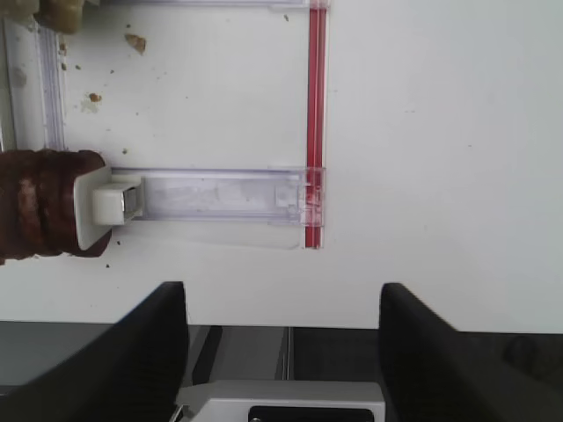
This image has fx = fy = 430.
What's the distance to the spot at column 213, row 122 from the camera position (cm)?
Around 27.0 cm.
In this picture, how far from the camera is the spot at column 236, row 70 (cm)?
26.4 cm or so.
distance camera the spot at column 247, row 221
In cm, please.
Looks like 28.2 cm.
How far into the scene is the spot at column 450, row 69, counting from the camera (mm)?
262 mm from the camera.
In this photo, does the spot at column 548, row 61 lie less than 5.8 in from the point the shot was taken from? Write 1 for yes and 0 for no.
0
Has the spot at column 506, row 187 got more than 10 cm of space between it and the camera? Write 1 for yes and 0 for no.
1
